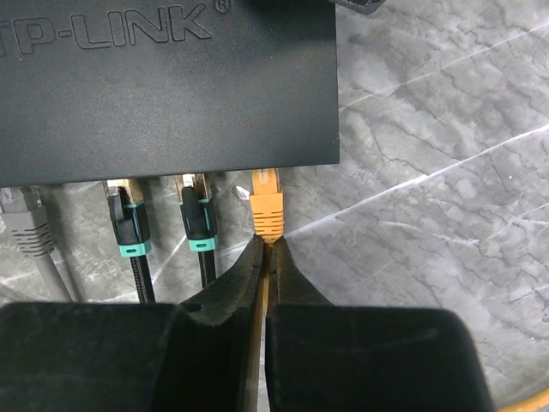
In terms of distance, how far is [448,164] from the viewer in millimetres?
144

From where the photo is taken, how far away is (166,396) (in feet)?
0.109

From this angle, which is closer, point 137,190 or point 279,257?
point 279,257

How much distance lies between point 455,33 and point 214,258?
0.135 metres

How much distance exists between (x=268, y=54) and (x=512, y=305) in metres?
0.162

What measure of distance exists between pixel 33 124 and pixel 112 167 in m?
0.030

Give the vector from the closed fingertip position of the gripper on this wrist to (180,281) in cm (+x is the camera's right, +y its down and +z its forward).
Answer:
(-4.3, 1.9, 1.3)

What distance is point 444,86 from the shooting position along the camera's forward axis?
13.6cm

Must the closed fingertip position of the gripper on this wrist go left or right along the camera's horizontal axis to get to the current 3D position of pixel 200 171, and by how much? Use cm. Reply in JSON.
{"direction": "left", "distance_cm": 2.4}

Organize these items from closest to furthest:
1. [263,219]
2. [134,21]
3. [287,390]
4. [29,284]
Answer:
[287,390] < [134,21] < [263,219] < [29,284]

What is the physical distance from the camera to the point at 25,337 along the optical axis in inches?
1.27

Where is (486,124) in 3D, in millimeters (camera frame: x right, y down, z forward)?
(86, -33, 140)

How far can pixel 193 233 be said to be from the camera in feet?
0.461

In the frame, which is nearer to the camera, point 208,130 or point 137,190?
point 208,130

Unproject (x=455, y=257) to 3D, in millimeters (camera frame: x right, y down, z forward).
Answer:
(81, 25, 156)

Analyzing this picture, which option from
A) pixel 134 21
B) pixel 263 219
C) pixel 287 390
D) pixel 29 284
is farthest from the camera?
pixel 29 284

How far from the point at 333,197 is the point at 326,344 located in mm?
120

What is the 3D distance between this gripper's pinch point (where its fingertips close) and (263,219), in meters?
0.017

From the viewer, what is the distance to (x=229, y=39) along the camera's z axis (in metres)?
0.110

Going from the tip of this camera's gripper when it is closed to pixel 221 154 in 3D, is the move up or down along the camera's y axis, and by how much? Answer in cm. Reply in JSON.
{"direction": "up", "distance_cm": 3.6}

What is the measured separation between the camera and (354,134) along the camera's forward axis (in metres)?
0.142

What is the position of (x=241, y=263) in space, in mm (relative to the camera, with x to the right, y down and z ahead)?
(-13, 19, 109)

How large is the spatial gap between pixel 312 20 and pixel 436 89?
6.1cm

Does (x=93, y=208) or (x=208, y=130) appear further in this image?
(x=93, y=208)

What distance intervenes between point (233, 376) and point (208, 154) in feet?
0.255

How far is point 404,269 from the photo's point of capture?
0.158 meters

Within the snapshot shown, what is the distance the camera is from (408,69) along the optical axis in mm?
134
